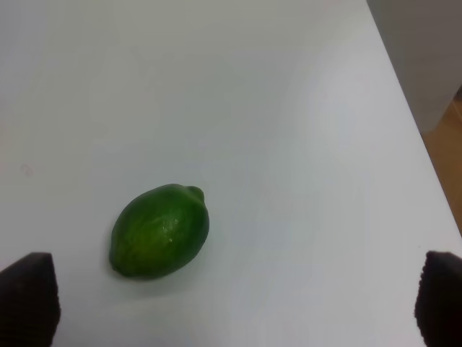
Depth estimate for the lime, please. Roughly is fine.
The depth is 33 cm.
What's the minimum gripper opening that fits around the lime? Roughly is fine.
About 8 cm.
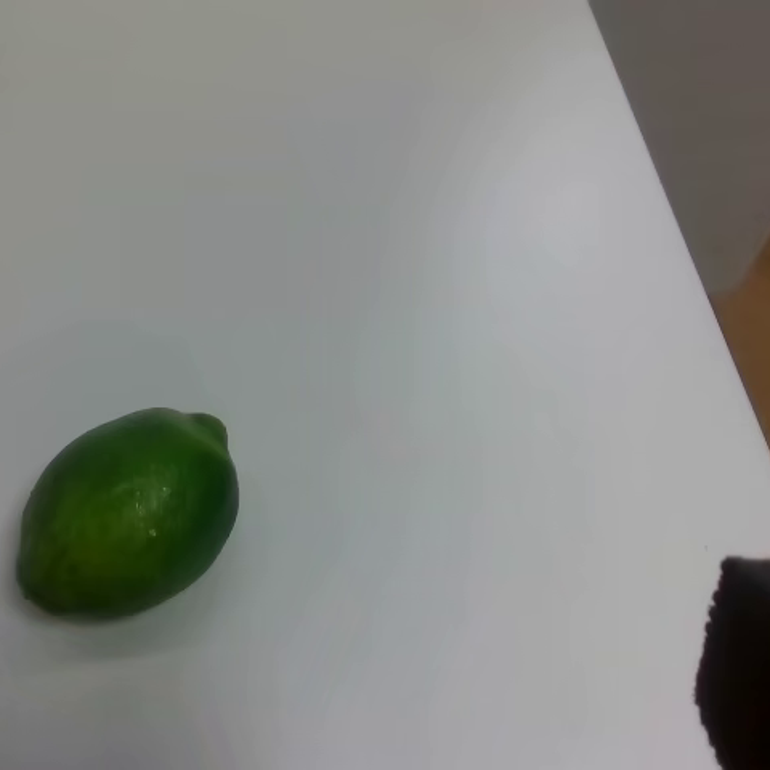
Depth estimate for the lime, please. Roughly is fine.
The depth is 33 cm.
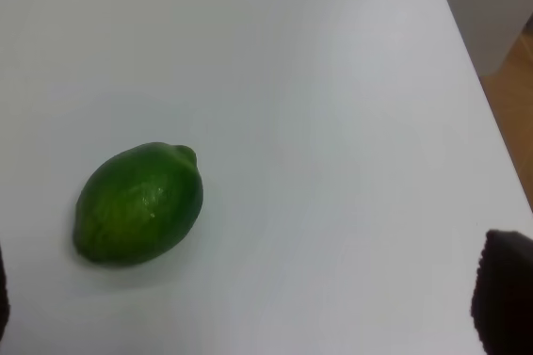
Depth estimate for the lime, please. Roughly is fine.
The depth is 33 cm.
